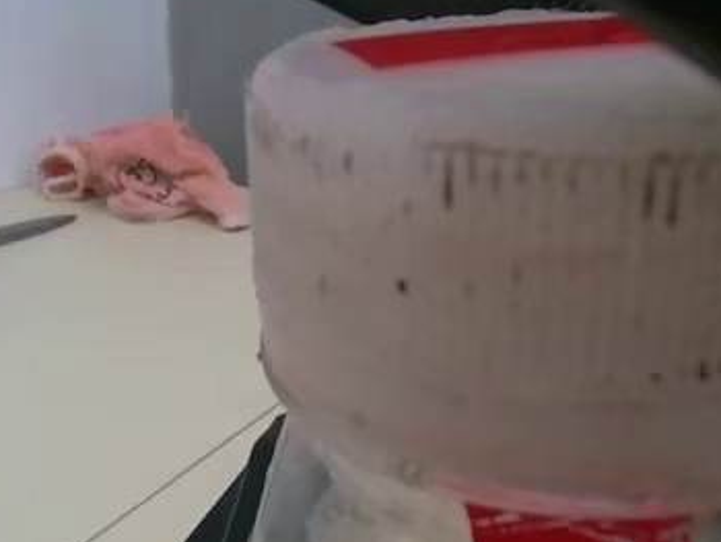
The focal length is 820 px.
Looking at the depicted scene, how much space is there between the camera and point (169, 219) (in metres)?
0.705

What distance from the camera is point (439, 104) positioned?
0.068 m

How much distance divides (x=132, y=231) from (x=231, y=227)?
7.8 cm

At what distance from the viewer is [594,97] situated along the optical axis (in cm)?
6.6

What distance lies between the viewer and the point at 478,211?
70 mm

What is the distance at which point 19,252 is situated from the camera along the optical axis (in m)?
0.618

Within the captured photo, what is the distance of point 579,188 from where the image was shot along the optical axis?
6.7 centimetres

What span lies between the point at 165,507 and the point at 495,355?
0.306 metres

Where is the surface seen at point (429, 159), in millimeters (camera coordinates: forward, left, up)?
(69, -6, 9)

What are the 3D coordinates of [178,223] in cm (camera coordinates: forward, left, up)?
(69.8, 14.9, 3.8)

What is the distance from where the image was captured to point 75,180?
0.722 metres

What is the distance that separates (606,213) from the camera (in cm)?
6.8

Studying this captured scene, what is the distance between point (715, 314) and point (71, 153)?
2.295ft

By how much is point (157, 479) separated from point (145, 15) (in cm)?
59.1

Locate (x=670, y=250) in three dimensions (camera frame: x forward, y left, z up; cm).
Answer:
(6.9, -2.7, 0.2)

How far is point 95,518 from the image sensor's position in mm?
341
